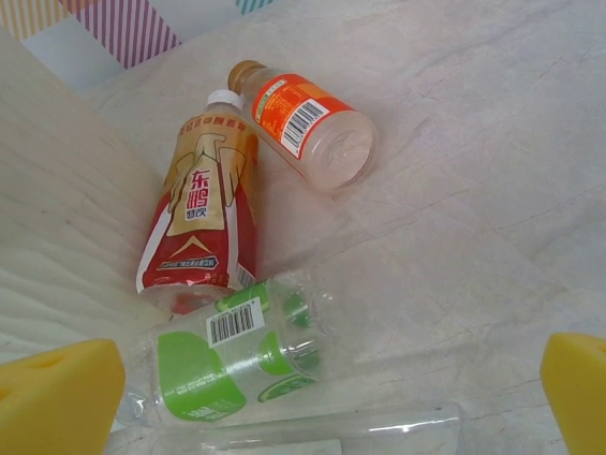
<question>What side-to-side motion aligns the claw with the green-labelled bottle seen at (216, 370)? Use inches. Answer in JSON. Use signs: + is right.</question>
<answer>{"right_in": -2.3}</answer>
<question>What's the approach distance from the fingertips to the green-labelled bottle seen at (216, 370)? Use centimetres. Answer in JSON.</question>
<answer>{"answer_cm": 8.8}</answer>
